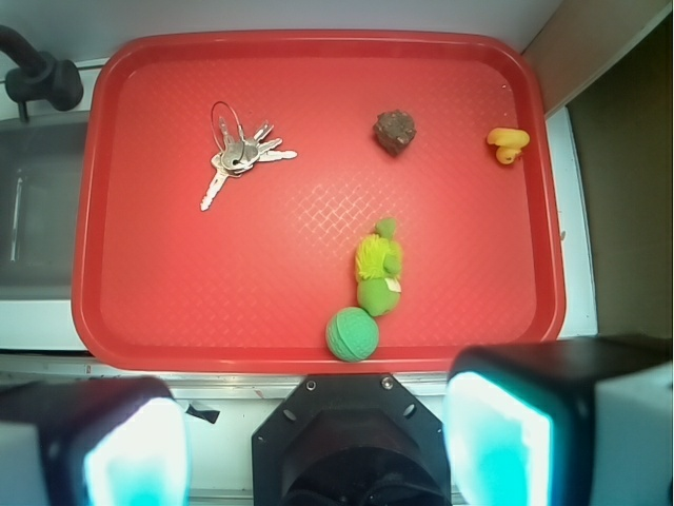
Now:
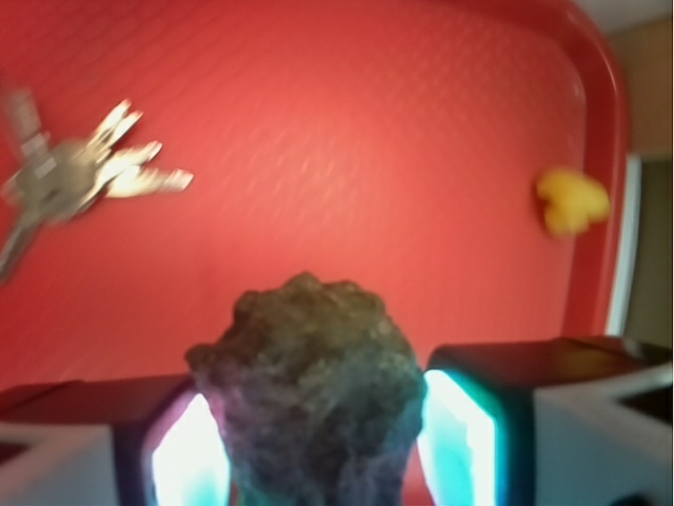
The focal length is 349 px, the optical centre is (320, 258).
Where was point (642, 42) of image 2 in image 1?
[537, 48]
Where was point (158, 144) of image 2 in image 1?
[280, 140]
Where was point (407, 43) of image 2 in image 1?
[397, 80]
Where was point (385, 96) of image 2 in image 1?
[389, 106]
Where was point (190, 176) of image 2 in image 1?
[295, 153]
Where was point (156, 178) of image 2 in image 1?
[279, 154]
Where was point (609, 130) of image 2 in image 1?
[527, 102]
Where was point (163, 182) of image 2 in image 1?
[283, 156]
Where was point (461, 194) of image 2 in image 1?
[441, 149]
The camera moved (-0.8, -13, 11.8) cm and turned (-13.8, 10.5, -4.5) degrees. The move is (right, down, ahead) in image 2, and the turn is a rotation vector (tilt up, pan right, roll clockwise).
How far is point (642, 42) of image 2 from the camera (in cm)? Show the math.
Same point in image 1: (537, 48)
Lens distortion: too large to triangulate
Depth by eye ≈ 15.5 cm
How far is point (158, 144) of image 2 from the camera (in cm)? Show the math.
Same point in image 1: (280, 140)
Lens distortion: small
Without the rotation = (280, 140) rotated by (13.8, -10.5, 4.5) degrees = (218, 22)
Disparity in y = 22 - 144 = -122 px
Pixels from centre = 22 - 258 = -236 px
Depth = (focal length × move down - pixels from centre × move ahead) / disparity = (349 × (-13) - (-236) × 11.8) / (-122) = (-4537 - (-2784.8)) / (-122) = -1752.2 / (-122) = 14.4 cm
